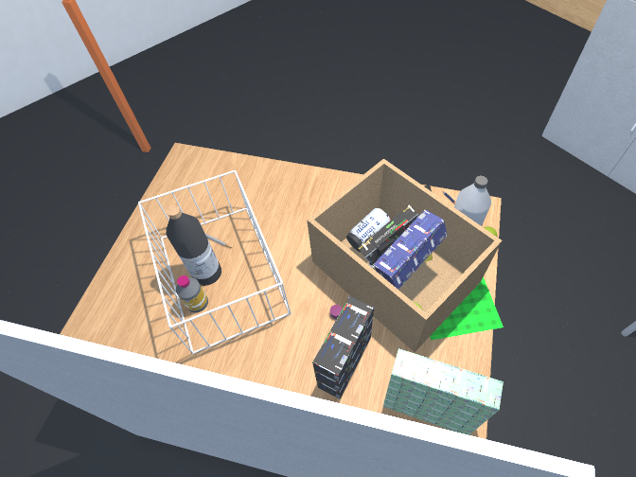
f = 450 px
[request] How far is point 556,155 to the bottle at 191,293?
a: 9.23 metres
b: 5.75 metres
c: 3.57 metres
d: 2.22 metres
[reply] d: 2.22 metres
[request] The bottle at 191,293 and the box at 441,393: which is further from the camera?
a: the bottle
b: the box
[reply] a: the bottle
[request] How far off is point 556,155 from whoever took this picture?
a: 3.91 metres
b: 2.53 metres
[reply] b: 2.53 metres
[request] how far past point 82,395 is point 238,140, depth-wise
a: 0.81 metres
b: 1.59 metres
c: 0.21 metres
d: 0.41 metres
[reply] b: 1.59 metres
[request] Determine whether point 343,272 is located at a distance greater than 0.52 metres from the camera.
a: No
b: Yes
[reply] b: Yes
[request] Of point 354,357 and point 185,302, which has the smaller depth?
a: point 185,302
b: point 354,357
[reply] b: point 354,357
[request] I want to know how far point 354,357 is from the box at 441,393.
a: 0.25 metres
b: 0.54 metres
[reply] a: 0.25 metres
